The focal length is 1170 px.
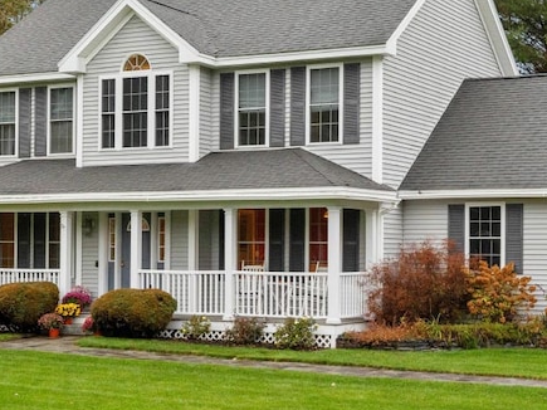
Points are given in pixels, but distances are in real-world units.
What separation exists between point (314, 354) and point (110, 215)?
7.38 meters

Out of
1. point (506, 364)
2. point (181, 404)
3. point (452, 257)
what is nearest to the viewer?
point (181, 404)

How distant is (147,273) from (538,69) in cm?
2373

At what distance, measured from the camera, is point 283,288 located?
21707mm

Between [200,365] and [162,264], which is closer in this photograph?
[200,365]

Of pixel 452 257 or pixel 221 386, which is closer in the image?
pixel 221 386

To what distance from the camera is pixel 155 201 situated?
22.6 meters

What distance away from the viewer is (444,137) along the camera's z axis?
2449 cm

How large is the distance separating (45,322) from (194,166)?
13.9ft

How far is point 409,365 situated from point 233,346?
448cm

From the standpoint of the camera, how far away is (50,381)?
16.4 metres

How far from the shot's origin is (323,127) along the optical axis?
76.8 feet

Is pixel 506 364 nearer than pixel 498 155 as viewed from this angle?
Yes

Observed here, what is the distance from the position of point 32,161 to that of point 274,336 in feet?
29.5

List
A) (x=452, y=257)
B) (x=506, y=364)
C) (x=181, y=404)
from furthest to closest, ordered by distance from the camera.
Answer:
(x=452, y=257)
(x=506, y=364)
(x=181, y=404)

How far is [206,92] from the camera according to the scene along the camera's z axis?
24.4 meters

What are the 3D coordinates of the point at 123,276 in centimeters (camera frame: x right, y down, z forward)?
(-316, 150, 2496)

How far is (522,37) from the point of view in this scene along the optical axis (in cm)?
4252

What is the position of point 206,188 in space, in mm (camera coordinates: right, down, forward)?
(-1243, -319, 21985)

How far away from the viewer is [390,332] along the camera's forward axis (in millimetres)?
20465

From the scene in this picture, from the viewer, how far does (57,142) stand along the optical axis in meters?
27.1

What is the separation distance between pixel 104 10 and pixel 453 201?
11.2 metres

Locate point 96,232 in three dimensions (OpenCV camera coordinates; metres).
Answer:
(-3.82, 0.58, 25.56)
